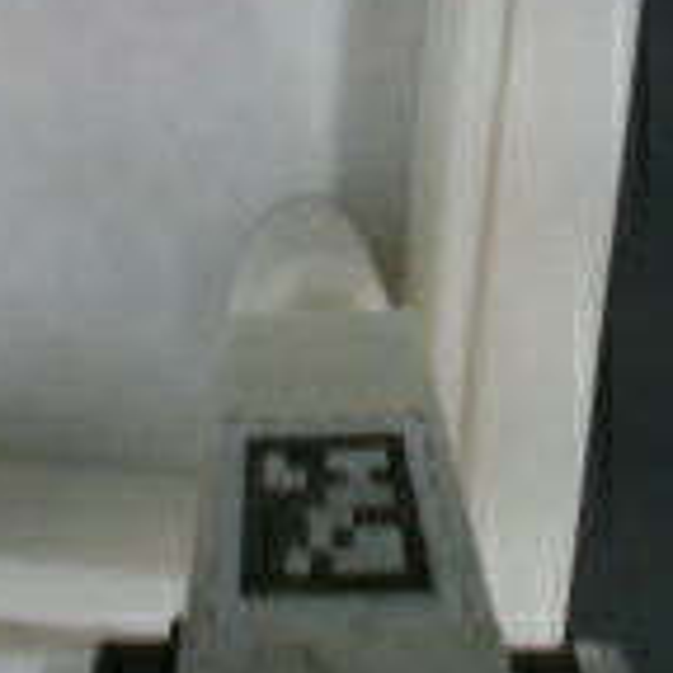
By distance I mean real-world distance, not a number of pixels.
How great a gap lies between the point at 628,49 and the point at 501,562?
54 millimetres

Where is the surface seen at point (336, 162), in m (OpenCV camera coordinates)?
(0.000, -0.020, 0.148)

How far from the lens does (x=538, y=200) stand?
128mm

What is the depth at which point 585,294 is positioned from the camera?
13.2cm

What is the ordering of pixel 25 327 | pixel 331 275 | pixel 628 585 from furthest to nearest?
pixel 628 585 > pixel 25 327 > pixel 331 275

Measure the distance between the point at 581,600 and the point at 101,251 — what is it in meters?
0.12

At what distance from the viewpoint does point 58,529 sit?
0.444 feet

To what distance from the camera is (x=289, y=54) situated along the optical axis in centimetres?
14.3

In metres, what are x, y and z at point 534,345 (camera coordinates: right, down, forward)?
(0.034, 0.001, 0.132)

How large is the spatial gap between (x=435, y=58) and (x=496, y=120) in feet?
0.06

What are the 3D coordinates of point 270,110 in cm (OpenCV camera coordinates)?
(-1.3, -2.5, 14.5)

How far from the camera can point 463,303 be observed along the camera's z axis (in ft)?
0.42

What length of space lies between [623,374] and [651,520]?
22 mm

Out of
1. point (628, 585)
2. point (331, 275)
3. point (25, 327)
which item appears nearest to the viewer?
point (331, 275)

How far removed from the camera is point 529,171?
12.7 cm

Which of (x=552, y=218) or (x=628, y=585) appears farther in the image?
(x=628, y=585)

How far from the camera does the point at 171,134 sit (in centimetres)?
14.3

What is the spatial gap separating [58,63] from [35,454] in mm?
46

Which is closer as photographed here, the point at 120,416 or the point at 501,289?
the point at 501,289

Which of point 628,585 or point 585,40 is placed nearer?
point 585,40

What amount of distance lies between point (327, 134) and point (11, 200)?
0.06 meters

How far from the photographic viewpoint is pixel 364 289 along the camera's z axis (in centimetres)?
13.0

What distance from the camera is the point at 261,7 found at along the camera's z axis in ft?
0.46
